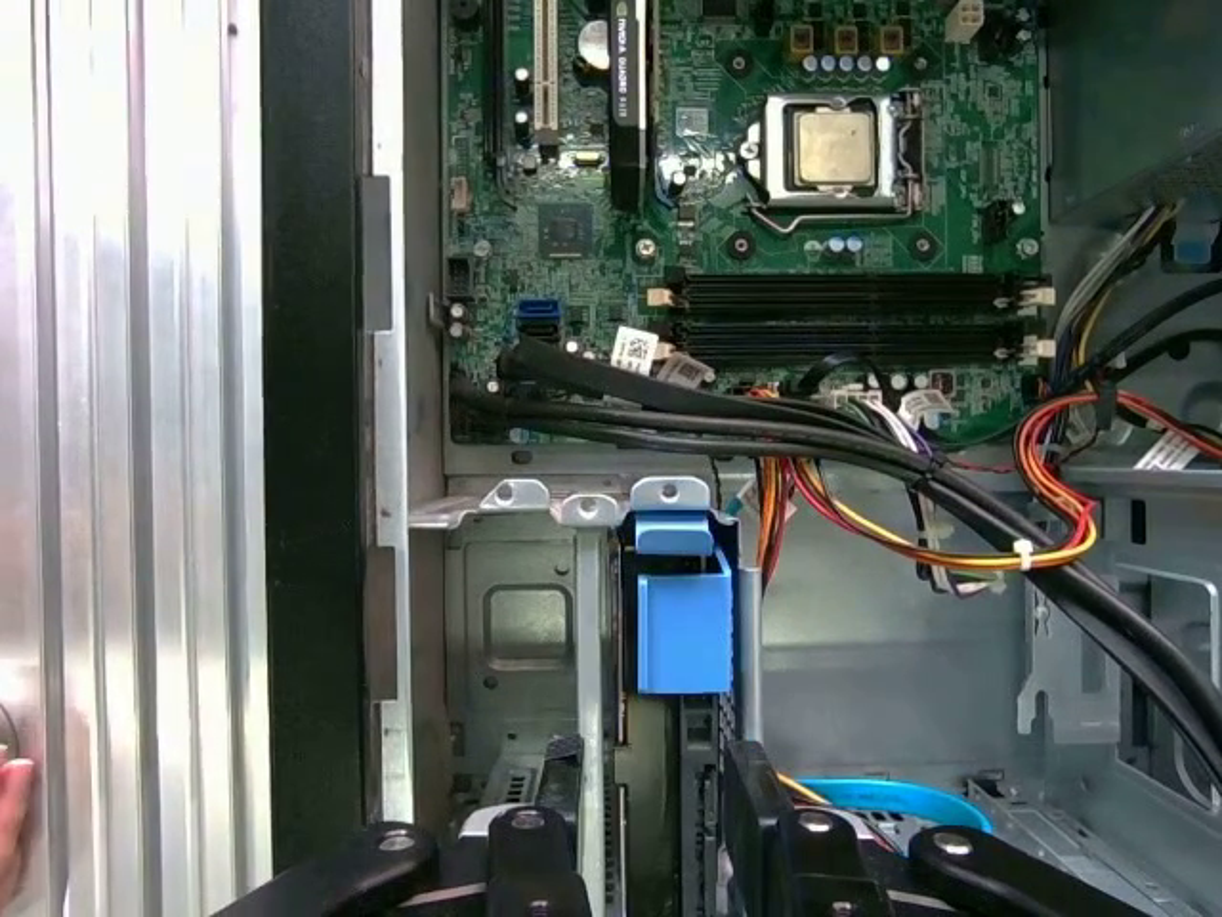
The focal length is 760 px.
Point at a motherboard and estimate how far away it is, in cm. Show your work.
Pixel: (722, 195)
Endpoints: (445, 219), (1039, 219)
Size in the image = 1039 − 445 = 594 px
Physical size ≈ 24.5 cm
Depth = focal length × physical size ÷ size in the image = 760 × 24.5 ÷ 594 = 31.3 cm
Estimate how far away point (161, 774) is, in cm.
32.1
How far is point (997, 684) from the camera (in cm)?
32.7
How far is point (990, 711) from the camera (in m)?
0.33
